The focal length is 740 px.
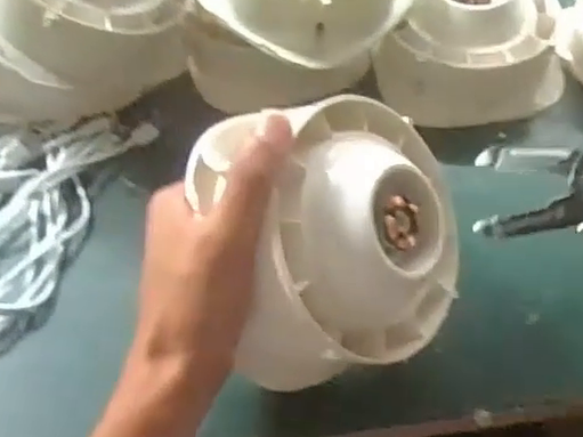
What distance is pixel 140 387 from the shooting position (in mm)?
316

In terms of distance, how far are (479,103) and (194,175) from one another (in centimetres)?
25.2

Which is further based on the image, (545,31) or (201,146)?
(545,31)

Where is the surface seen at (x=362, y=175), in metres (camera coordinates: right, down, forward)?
(0.033, -0.020, 0.335)

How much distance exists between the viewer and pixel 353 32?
0.496 meters

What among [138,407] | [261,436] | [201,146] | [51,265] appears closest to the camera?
[138,407]

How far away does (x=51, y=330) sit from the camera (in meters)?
0.468

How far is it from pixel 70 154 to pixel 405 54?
0.802 feet

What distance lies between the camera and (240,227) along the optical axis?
1.020 feet

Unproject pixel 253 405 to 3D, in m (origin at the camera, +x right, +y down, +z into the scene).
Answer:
(-0.021, 0.106, 0.425)

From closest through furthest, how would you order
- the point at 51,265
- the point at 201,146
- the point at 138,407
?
the point at 138,407 < the point at 201,146 < the point at 51,265

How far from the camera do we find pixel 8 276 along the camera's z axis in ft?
1.541

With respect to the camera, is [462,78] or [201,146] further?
[462,78]

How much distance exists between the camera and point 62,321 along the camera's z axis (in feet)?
1.549

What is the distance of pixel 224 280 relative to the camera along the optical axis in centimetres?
31.6

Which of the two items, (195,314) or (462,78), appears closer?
(195,314)

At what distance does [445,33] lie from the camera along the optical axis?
1.614ft

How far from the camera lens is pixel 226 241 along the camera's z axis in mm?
309

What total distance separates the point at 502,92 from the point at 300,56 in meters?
0.147

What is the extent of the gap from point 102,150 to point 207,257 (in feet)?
0.797

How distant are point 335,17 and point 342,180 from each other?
0.196 meters

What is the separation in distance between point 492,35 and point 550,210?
23.7 centimetres

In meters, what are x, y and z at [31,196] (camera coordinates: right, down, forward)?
(-0.170, -0.015, 0.497)
